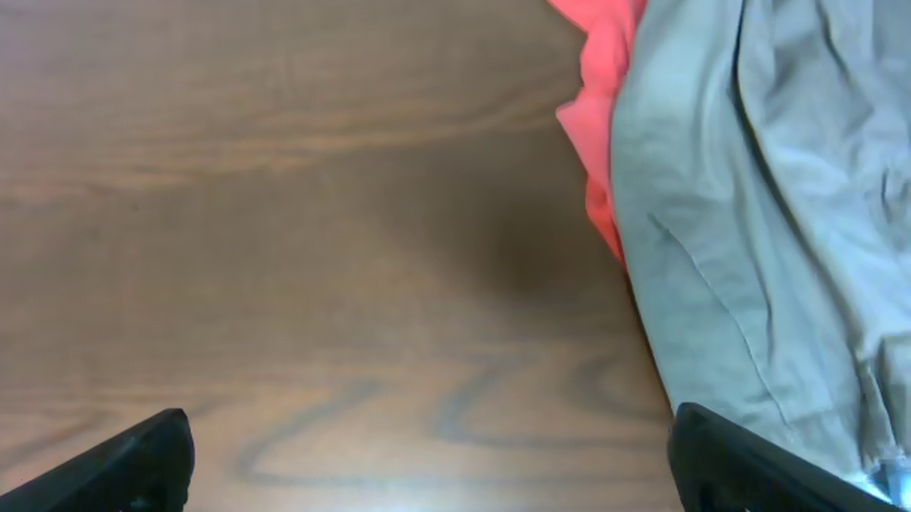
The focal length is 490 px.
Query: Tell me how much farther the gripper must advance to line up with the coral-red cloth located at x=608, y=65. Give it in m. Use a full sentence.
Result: Ignoring sideways offset, the coral-red cloth is ahead of the fingertips along the approach axis by 0.33 m.
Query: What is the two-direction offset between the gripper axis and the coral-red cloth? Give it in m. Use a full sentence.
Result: Before approaching the coral-red cloth, the arm must first move 0.14 m to the right and 0.06 m up.
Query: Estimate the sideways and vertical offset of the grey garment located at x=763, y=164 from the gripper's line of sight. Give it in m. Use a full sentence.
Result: The lateral and vertical move bringing the gripper in line with the grey garment is 0.22 m to the right and 0.00 m up.
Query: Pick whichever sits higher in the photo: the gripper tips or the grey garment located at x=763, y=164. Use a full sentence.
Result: The grey garment located at x=763, y=164 is higher in the photo.
